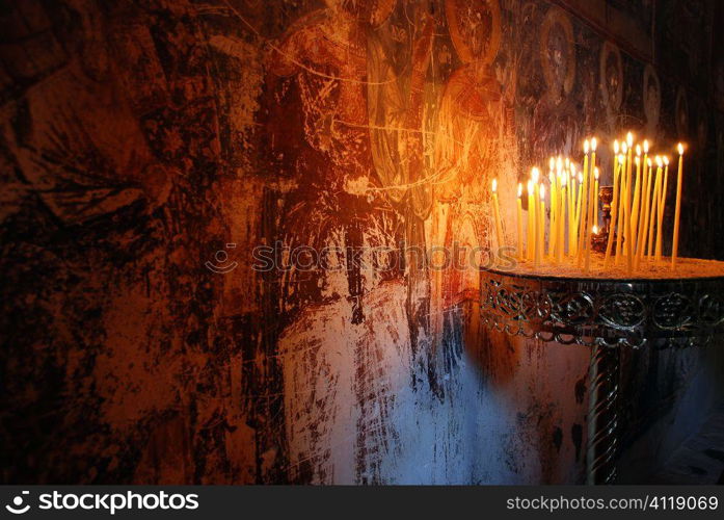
What's the ornate metal candle holder located at (602, 329)'s width? Answer in mm. A rough figure will do.

444 mm

